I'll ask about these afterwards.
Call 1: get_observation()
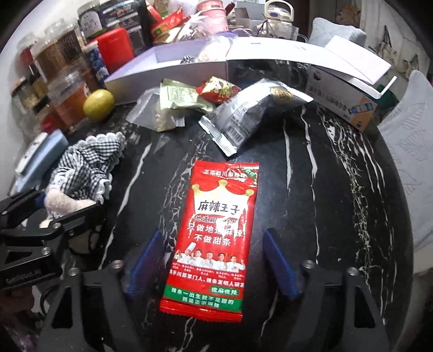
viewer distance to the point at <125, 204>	5.8 inches.
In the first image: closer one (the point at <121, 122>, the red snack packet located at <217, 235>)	The red snack packet located at <217, 235>.
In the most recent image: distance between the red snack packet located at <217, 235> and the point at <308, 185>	3.9 inches.
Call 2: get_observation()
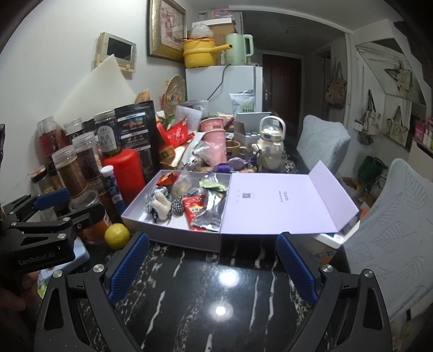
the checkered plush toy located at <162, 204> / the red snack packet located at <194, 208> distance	3.0 inches.
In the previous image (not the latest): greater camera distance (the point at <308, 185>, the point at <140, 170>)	The point at <140, 170>.
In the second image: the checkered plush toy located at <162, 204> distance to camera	14.9 inches.
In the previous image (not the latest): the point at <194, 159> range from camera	6.6 inches.
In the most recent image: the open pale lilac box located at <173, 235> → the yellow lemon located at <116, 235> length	4.8 inches.
